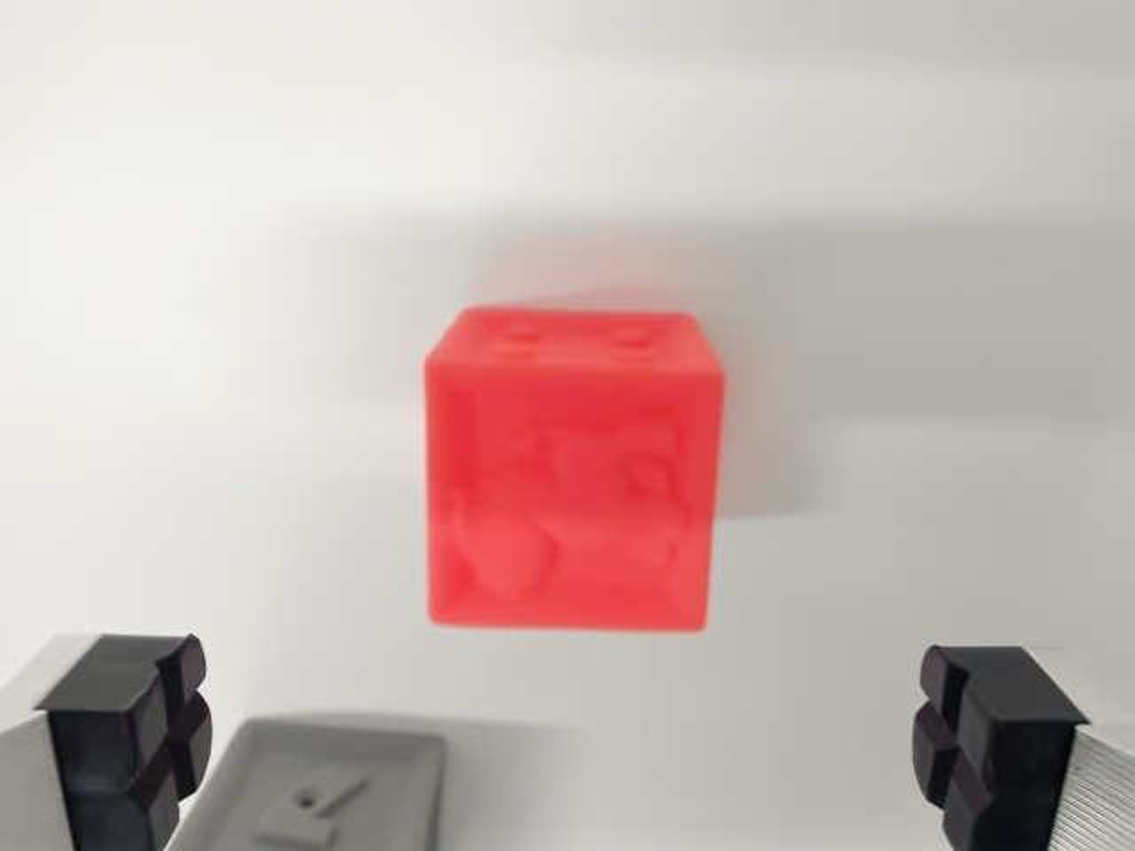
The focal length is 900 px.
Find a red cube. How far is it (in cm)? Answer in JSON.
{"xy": [577, 421], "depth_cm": 16.5}
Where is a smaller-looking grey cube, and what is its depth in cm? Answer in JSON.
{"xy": [293, 788], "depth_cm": 22.1}
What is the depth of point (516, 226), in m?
0.204
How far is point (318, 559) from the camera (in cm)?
22.8
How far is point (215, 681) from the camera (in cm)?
23.8
